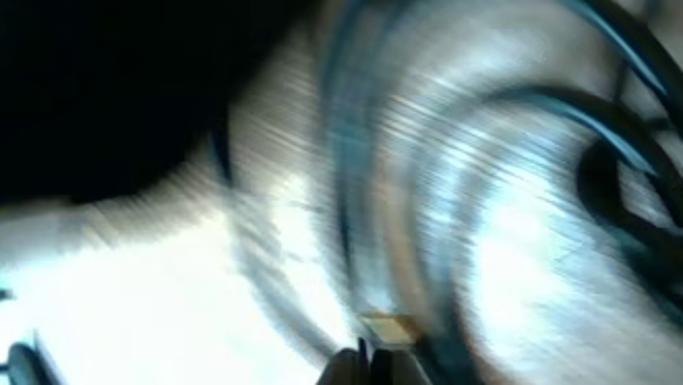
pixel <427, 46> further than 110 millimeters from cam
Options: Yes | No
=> Yes
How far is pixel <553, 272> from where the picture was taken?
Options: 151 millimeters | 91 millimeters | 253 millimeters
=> 151 millimeters
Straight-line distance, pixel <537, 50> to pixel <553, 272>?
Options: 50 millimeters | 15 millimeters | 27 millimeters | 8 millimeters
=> 50 millimeters
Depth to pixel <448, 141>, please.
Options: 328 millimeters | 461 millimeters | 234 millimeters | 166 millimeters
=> 166 millimeters
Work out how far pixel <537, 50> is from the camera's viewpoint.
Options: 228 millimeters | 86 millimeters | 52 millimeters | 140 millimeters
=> 140 millimeters
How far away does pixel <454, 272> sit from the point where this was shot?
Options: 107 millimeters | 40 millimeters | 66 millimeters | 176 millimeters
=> 176 millimeters
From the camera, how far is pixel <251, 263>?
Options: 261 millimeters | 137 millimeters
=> 261 millimeters
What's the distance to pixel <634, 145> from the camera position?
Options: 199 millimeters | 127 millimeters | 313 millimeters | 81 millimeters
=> 127 millimeters
